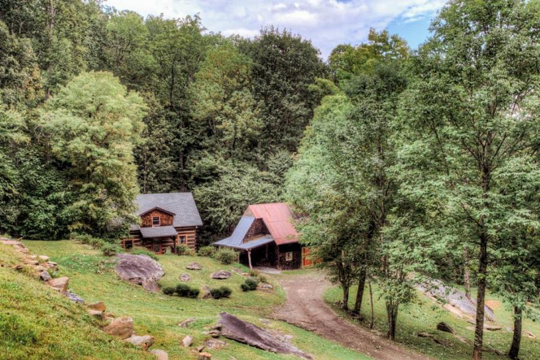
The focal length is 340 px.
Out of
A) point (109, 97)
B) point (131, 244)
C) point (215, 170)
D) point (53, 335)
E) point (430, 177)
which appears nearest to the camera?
point (53, 335)

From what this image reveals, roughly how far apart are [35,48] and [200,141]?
23.3m

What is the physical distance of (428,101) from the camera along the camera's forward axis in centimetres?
1617

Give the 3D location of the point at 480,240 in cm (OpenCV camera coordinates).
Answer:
(927, 265, 1491)

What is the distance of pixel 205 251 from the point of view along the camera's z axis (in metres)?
35.5

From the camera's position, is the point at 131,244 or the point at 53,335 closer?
the point at 53,335

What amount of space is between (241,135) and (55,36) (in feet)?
78.0

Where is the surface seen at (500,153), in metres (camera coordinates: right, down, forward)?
(10.48, -1.21, 15.41)

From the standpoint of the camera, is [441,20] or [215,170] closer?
[441,20]

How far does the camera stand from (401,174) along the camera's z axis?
16.3 metres

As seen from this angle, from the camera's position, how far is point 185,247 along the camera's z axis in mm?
35344

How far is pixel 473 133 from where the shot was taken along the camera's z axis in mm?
14844

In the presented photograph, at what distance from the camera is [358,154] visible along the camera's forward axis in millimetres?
19578

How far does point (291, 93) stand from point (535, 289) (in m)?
43.6

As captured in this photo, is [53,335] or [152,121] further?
[152,121]

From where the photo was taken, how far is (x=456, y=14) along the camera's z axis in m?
17.3

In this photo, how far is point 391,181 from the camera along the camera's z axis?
19000mm

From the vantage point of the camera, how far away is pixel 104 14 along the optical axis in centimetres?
5797

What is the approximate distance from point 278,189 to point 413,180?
27644 millimetres

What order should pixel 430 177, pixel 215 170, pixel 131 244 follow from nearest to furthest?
pixel 430 177 < pixel 131 244 < pixel 215 170

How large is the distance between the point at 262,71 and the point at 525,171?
43296 millimetres

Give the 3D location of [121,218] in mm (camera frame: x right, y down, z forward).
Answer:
(-13318, 3471, 30438)

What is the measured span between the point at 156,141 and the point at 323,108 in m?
22.8
